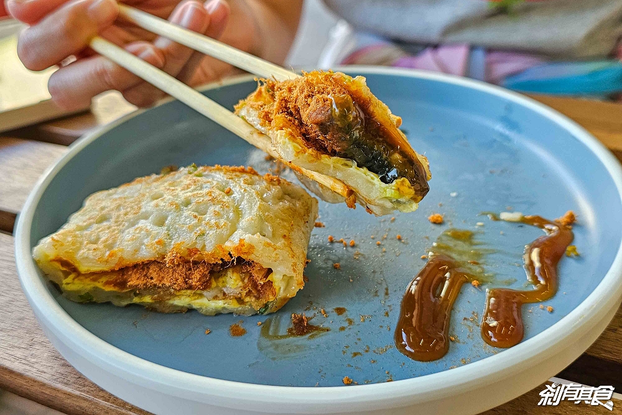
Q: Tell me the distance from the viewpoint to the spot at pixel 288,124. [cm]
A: approx. 23.2 cm
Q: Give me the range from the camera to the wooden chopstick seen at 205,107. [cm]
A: approx. 26.3 cm
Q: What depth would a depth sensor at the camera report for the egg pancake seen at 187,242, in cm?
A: approx. 23.5 cm
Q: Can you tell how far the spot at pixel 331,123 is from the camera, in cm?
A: approx. 22.3 cm
